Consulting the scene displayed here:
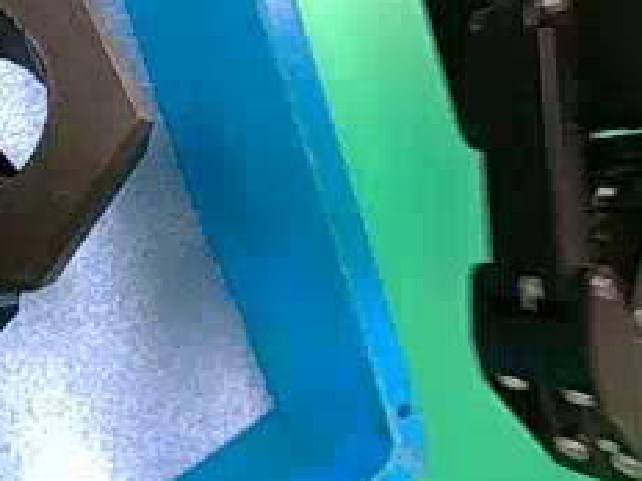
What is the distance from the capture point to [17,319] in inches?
9.54

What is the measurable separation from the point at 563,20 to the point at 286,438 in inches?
9.41

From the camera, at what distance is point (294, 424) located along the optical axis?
309 mm

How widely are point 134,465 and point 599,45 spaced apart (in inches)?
9.97

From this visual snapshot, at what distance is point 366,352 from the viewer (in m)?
0.26

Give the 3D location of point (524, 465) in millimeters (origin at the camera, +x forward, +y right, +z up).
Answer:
(502, 163, -184)

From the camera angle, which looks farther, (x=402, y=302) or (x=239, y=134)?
(x=402, y=302)

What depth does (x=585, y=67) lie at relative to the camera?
0.12m

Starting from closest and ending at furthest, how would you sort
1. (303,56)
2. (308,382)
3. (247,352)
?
(303,56), (308,382), (247,352)

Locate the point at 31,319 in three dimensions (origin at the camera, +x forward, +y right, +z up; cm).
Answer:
(24.6, -12.5, -3.4)

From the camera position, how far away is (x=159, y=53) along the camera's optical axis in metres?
0.27

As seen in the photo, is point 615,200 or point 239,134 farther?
point 239,134

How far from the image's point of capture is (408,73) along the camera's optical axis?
41.3 cm

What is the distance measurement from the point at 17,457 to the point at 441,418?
0.29 metres

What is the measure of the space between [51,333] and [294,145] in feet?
0.44

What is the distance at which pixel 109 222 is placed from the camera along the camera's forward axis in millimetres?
269

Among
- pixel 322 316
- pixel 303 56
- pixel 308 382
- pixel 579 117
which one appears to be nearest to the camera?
pixel 579 117

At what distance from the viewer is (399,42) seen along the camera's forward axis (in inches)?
16.08

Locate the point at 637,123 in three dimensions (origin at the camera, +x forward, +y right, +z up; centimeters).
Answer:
(12.0, 6.0, 2.3)

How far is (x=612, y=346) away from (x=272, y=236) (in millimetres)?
173

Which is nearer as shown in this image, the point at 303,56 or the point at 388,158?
the point at 303,56

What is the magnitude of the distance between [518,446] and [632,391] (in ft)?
1.36

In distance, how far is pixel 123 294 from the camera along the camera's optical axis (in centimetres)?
27.2
